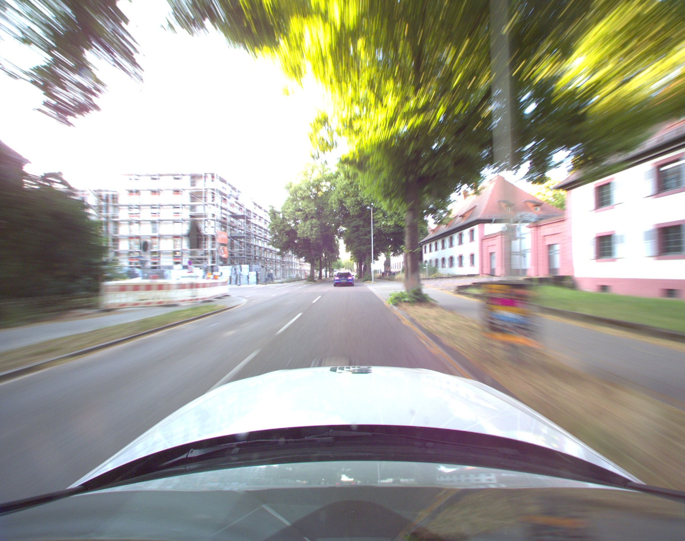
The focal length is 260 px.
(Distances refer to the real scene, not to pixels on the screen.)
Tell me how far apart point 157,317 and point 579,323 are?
38.7ft

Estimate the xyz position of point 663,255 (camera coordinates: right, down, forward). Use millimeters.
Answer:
(15078, -631, 12218)

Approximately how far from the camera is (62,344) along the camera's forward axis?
5243 mm

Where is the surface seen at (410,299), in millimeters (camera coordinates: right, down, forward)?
(2238, 1087, 9151)

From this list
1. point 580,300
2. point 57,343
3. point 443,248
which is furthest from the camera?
point 443,248

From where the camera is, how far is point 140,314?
8979mm

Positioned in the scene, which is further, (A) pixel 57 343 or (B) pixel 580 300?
(B) pixel 580 300

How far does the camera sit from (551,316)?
725cm

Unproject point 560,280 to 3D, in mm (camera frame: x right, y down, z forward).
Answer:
(14101, 765, 16929)

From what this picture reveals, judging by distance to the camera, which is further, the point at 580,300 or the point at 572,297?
the point at 572,297

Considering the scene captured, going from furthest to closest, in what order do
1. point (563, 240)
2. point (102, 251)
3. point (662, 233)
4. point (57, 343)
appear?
1. point (563, 240)
2. point (662, 233)
3. point (102, 251)
4. point (57, 343)

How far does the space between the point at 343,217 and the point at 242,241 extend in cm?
1822

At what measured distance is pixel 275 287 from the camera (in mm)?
25587

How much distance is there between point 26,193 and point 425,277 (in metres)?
29.4

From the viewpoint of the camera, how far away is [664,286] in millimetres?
12140

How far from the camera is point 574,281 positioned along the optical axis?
16.8 meters

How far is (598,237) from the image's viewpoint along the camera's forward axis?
1546cm

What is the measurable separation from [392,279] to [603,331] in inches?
1201

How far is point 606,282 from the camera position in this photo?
48.7ft

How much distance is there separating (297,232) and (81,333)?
30.8 m

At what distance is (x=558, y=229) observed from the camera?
18708 mm

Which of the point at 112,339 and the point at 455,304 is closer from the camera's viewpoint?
the point at 112,339

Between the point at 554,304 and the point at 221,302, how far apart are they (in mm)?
13992
